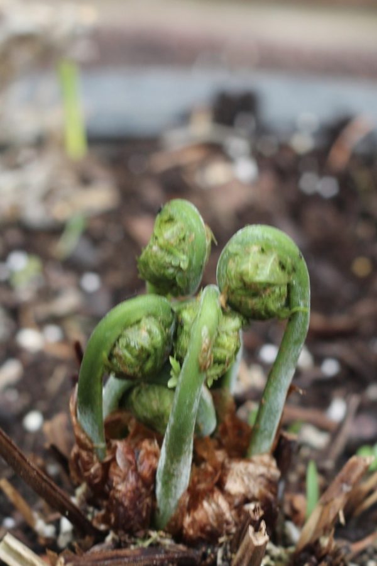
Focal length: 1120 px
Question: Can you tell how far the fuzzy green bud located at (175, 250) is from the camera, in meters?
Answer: 0.292 m

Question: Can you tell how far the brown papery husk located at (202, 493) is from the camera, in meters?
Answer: 0.317 m

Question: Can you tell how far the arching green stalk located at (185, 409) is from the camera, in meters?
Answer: 0.286 m

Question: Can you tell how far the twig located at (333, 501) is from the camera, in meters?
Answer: 0.329 m

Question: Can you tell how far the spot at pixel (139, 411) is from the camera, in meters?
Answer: 0.315 m

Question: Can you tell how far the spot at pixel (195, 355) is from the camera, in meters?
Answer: 0.277 m

